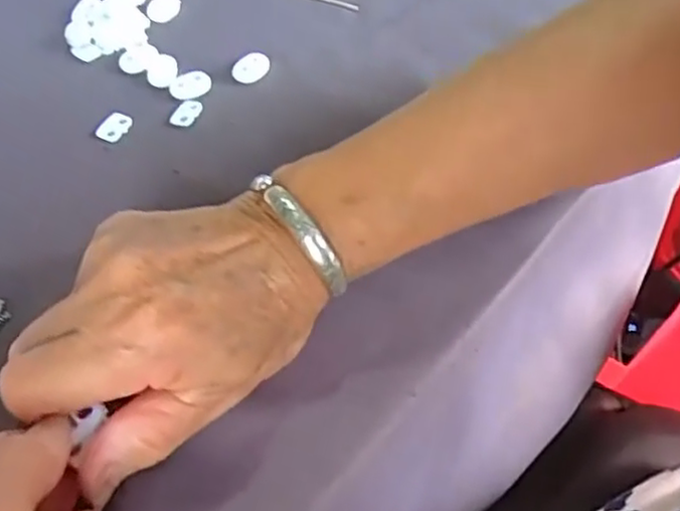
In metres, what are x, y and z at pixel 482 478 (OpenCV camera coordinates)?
(0.067, 0.105, 0.331)

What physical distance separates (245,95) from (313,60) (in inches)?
1.83

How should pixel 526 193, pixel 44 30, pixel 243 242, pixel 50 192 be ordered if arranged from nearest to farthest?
pixel 243 242
pixel 526 193
pixel 50 192
pixel 44 30

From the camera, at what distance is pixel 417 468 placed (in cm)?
28.7

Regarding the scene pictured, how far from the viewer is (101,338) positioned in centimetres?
22.1

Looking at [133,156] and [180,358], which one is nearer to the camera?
[180,358]

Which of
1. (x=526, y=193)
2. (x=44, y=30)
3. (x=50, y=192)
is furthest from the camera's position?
(x=44, y=30)

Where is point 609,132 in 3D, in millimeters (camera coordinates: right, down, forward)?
(108, -49, 279)

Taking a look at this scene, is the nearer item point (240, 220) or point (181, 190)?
point (240, 220)

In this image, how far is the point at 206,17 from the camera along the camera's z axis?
414 mm

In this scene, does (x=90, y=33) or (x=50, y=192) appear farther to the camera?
(x=90, y=33)

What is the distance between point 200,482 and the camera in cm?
24.7

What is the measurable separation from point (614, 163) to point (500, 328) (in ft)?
0.28

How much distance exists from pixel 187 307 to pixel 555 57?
0.547 feet

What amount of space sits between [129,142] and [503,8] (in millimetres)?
256

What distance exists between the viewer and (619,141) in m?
0.28

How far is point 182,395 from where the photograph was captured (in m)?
0.23

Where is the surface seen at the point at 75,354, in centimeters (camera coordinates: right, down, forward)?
(-8.4, 3.1, 22.1)

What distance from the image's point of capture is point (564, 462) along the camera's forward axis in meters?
0.40

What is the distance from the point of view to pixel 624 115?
27.5cm

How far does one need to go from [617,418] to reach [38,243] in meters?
0.31

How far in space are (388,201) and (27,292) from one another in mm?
157

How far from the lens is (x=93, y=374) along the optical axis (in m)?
0.22
